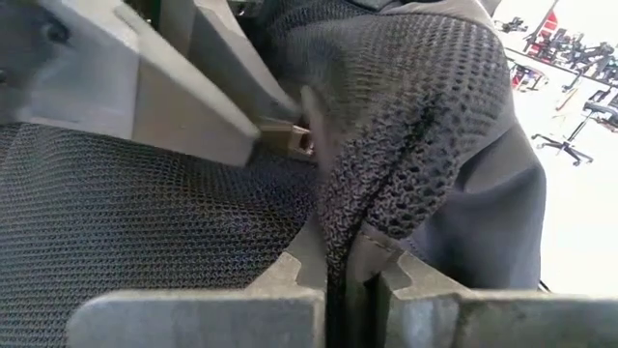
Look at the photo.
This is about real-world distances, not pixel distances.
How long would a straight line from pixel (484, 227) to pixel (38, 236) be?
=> A string stretched from pixel (484, 227) to pixel (38, 236) would measure 0.185 m.
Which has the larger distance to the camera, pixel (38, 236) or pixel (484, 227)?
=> In this photo, of pixel (38, 236) and pixel (484, 227), the more distant one is pixel (38, 236).
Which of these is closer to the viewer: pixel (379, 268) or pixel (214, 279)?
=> The nearer to the camera, of pixel (379, 268) and pixel (214, 279), is pixel (379, 268).
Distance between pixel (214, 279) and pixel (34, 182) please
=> A string stretched from pixel (214, 279) to pixel (34, 182) would measure 0.111 m.
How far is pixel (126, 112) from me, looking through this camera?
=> The depth of pixel (126, 112) is 0.101 m.
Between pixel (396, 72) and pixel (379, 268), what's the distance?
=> The actual distance between pixel (396, 72) and pixel (379, 268) is close to 0.049 m.
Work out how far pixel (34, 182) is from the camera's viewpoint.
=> The z-distance from the camera to pixel (34, 182) is 0.152 m.
